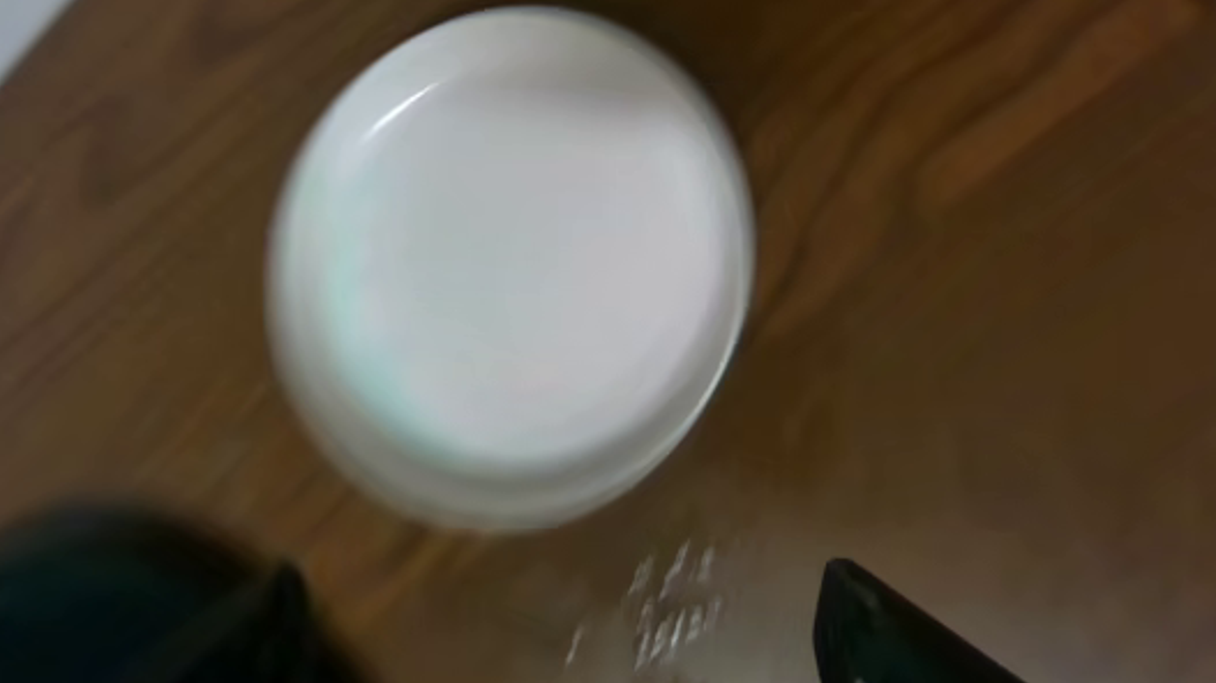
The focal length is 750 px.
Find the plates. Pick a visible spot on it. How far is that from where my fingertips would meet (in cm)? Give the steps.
Where the fingertips would meet: pixel (550, 625), depth ≈ 9.5 cm
Plates: pixel (513, 261), depth ≈ 29.5 cm
Forward = object depth − fingertip depth = 29.5 − 9.5 = 20.0 cm
Right of the fingertips ≈ -1.5 cm
Down from the fingertips ≈ -6.9 cm
Total distance = √(forward² + right² + down²) = √(20.0² + (-1.5)² + (-6.9)²) = 21.2 cm
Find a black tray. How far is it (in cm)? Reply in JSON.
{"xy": [26, 628], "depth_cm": 37.0}
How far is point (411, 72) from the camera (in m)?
0.29
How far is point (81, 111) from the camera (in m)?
0.37
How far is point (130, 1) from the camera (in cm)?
36.3
